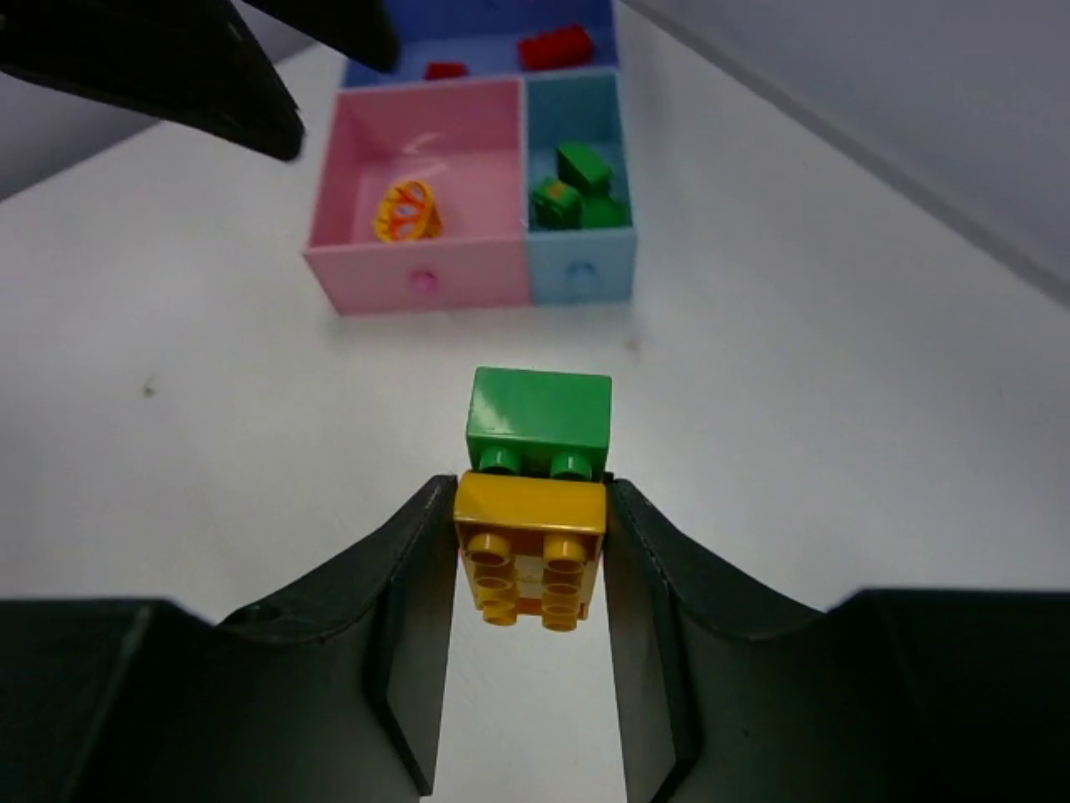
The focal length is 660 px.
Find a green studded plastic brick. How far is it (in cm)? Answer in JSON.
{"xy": [537, 422], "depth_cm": 14.5}
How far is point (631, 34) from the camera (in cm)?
63.2
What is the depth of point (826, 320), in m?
0.465
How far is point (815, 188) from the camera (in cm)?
52.2
